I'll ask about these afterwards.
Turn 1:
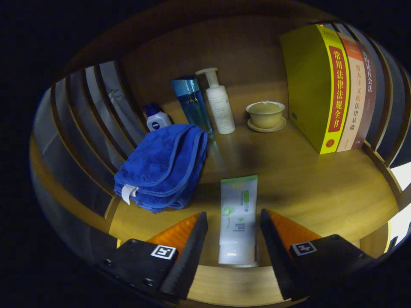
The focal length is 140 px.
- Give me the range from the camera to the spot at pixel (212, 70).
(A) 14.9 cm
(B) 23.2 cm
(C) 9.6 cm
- (B) 23.2 cm
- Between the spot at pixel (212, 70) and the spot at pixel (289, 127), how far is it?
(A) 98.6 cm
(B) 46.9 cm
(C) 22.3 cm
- (C) 22.3 cm
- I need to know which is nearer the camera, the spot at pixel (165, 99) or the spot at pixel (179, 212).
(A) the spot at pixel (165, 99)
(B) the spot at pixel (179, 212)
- (B) the spot at pixel (179, 212)
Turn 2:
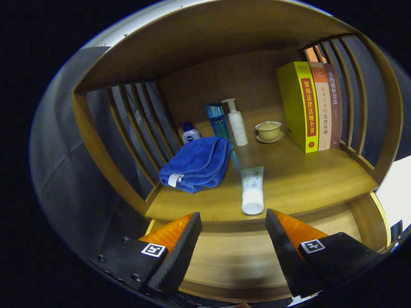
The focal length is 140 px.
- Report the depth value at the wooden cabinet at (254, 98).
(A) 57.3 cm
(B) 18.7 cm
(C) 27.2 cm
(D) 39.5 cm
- (D) 39.5 cm
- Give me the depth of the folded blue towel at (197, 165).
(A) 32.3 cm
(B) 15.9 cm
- (A) 32.3 cm
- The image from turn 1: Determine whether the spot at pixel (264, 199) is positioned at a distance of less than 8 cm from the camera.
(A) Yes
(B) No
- (B) No
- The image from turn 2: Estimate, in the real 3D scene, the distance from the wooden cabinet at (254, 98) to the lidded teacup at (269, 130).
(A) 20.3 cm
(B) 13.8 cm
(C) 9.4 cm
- (B) 13.8 cm
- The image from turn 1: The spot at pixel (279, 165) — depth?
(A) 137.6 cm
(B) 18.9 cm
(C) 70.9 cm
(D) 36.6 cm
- (B) 18.9 cm
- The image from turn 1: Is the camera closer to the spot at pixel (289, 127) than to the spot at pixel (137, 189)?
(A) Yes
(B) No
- (B) No
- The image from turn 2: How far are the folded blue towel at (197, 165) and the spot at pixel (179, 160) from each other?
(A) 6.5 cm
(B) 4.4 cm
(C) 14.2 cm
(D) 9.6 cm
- (A) 6.5 cm
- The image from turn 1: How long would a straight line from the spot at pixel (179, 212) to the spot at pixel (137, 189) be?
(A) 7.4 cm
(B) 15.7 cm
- (A) 7.4 cm
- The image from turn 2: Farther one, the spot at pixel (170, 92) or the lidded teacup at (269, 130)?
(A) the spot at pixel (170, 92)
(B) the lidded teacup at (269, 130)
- (A) the spot at pixel (170, 92)
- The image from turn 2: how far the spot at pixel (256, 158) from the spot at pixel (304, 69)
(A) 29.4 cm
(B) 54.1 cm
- (A) 29.4 cm
